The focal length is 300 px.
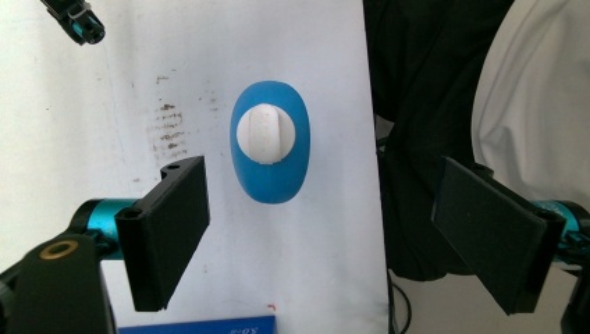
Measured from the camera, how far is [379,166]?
17.12 inches

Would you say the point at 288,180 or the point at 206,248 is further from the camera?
the point at 206,248

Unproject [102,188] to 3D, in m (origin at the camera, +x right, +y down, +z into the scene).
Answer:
(-0.233, 0.026, 0.362)

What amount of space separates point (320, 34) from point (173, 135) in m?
0.21

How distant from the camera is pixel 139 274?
7.1cm

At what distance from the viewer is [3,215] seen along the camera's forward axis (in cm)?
36.4

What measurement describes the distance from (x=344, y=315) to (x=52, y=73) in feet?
1.50

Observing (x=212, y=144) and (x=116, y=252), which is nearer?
(x=116, y=252)

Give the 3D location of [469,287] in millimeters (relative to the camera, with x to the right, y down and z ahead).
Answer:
(620, 427, 1065)

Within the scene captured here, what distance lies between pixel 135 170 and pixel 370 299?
13.03 inches

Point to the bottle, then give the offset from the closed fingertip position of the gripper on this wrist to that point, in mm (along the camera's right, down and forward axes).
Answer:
[270, 142], offset (-23, -21, 51)

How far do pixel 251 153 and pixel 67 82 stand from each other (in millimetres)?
315

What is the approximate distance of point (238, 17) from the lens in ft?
1.13

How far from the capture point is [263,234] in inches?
14.57

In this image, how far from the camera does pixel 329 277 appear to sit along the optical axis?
376mm

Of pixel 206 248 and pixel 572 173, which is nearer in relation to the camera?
pixel 572 173

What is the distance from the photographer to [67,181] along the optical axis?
1.184ft

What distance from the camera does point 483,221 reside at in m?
0.08
